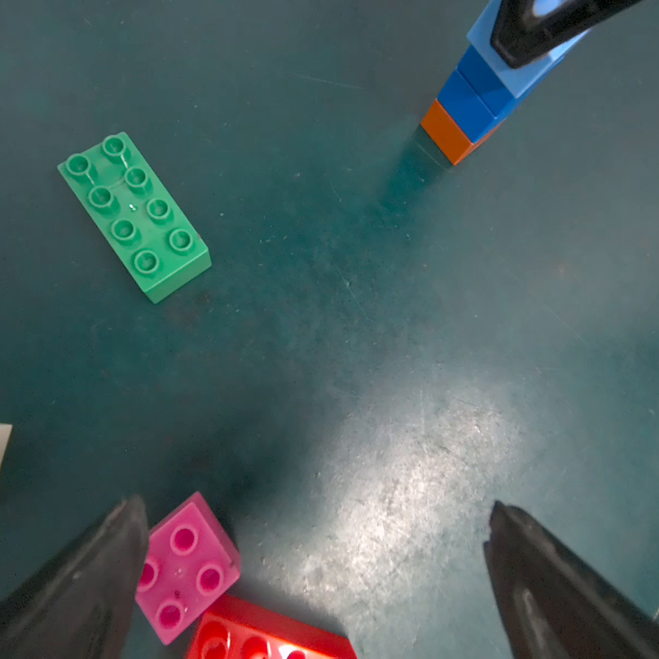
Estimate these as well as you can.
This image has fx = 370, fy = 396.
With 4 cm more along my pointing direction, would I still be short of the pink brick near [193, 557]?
no

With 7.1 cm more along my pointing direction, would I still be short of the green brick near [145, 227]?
yes

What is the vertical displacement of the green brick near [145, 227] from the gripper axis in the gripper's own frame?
up by 5 cm

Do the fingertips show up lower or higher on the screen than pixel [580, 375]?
lower

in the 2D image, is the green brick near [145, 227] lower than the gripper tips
no

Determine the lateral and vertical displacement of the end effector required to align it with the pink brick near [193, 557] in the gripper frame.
left by 5 cm, down by 4 cm

